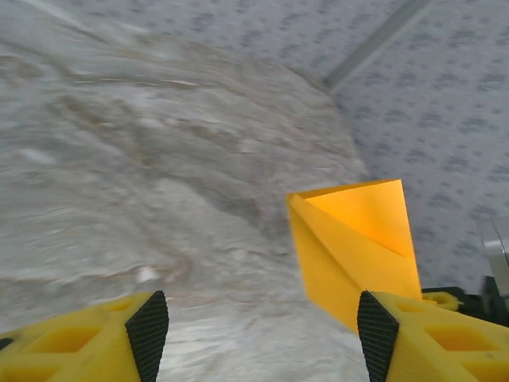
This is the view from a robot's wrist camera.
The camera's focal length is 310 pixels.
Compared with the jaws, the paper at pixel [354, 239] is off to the right.
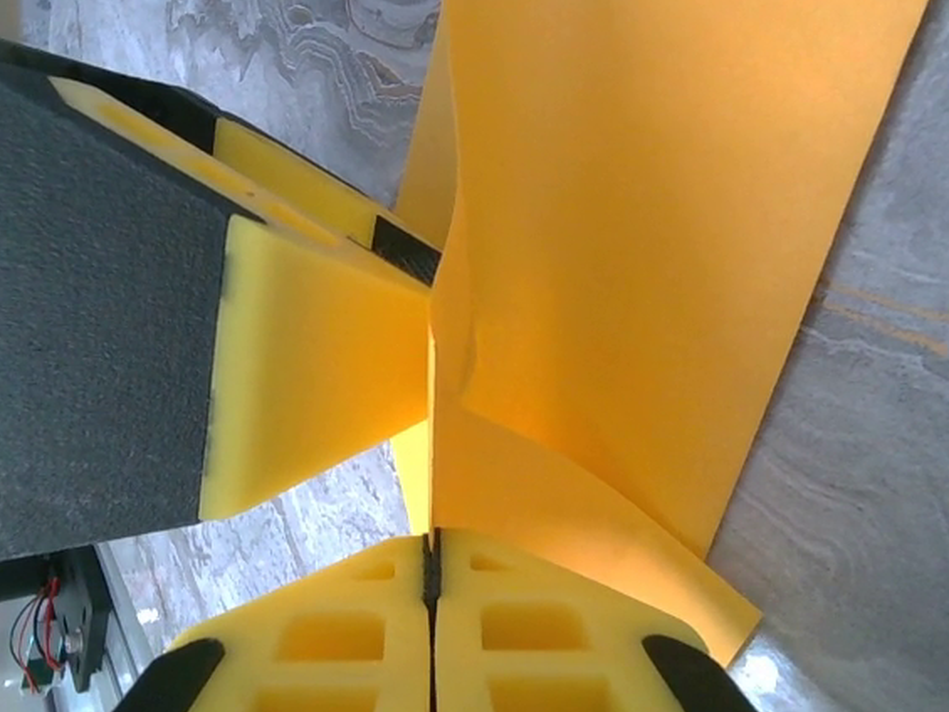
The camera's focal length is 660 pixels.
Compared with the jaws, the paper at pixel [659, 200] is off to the right.
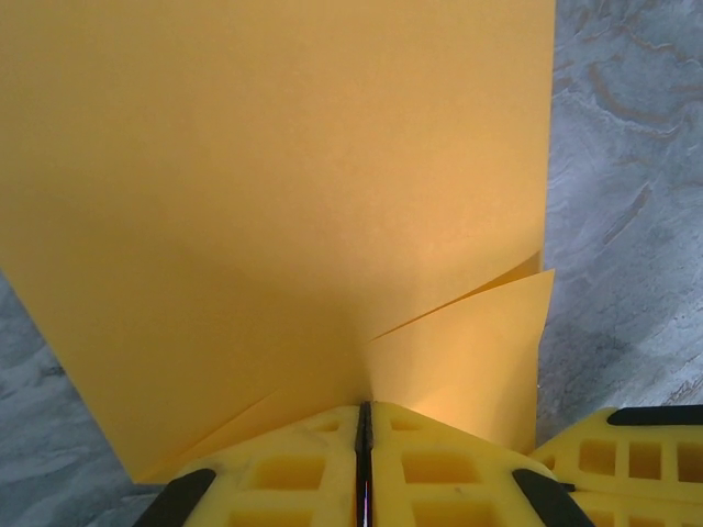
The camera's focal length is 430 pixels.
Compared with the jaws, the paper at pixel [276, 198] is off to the left.
